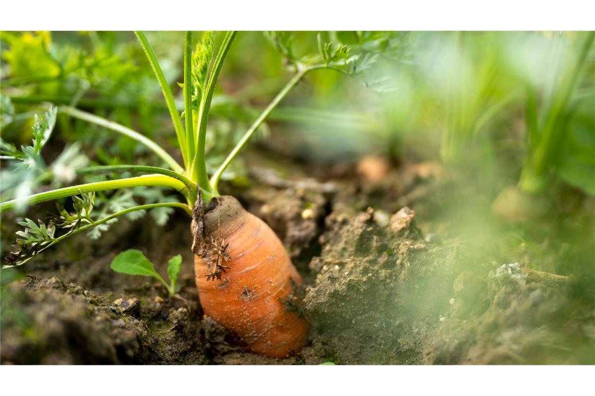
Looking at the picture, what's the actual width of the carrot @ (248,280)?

3.9 cm

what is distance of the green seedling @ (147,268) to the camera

26.0 cm

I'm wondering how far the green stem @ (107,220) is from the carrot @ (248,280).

5.8 cm

